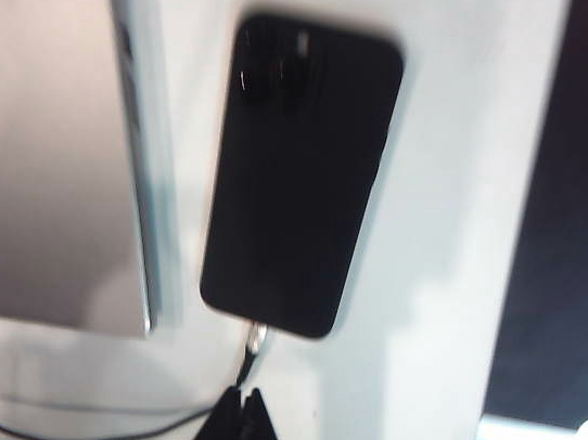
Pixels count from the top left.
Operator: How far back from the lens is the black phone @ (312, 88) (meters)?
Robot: Somewhere near 0.222 meters.
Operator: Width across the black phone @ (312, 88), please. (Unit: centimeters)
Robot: 7.5 centimeters
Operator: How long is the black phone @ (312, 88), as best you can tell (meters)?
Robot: My estimate is 0.157 meters.
